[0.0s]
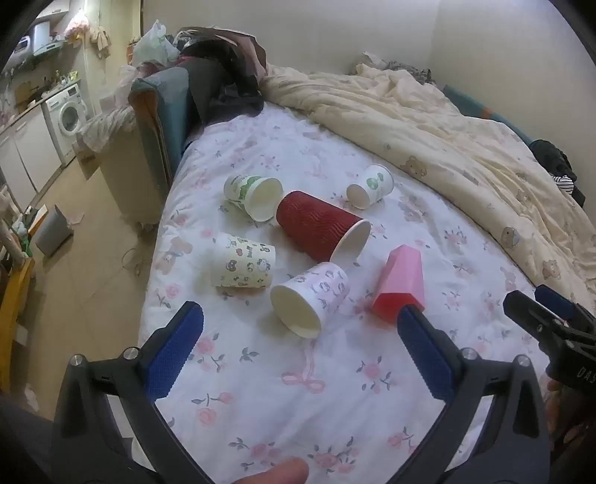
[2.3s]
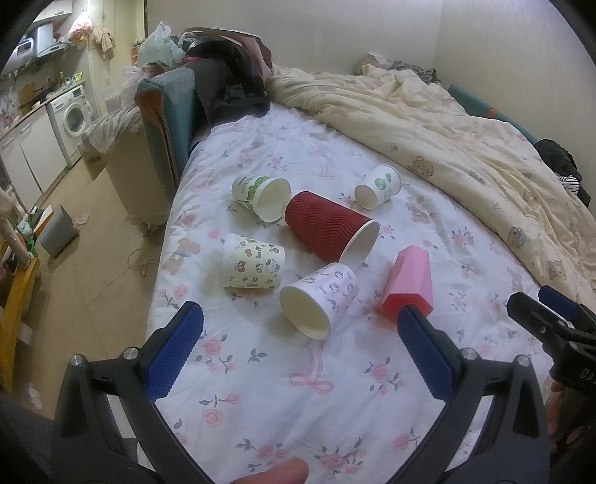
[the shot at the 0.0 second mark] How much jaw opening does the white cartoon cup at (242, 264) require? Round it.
Approximately 7 cm.
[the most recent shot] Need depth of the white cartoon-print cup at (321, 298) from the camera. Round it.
Estimated at 21 cm.
